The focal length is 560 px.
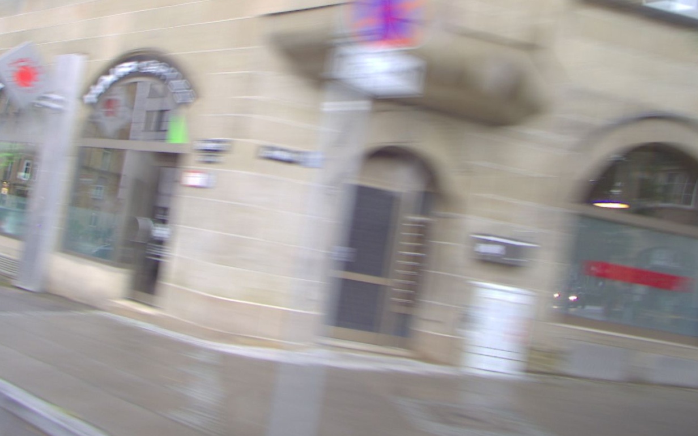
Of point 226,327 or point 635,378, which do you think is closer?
point 226,327

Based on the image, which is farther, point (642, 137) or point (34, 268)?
point (34, 268)

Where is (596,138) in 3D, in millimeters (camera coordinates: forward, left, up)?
(7872, -3281, 1012)

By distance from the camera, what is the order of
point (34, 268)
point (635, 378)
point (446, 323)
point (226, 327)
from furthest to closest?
point (34, 268)
point (635, 378)
point (446, 323)
point (226, 327)

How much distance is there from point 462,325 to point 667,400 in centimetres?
268

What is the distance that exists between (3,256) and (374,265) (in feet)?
22.3

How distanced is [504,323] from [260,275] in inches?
123

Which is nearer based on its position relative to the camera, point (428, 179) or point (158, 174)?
point (428, 179)

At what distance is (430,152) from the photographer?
24.3ft

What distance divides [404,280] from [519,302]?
1471 mm

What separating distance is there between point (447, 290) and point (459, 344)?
2.27 feet

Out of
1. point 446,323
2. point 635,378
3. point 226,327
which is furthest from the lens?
point 635,378

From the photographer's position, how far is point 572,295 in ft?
26.7

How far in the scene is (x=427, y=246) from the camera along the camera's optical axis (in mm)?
7747

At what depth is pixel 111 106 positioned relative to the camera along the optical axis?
30.7ft

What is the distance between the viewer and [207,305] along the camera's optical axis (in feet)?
22.5

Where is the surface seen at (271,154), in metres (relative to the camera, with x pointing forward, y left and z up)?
(6.93, 0.97, 0.76)

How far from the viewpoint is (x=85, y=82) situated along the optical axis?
8878mm

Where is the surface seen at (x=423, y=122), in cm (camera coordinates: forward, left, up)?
(740, -95, 118)

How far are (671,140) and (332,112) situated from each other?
15.5 ft

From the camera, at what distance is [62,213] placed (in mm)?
8760

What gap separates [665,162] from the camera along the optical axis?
9.80 m

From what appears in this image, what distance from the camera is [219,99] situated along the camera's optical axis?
7.22 metres
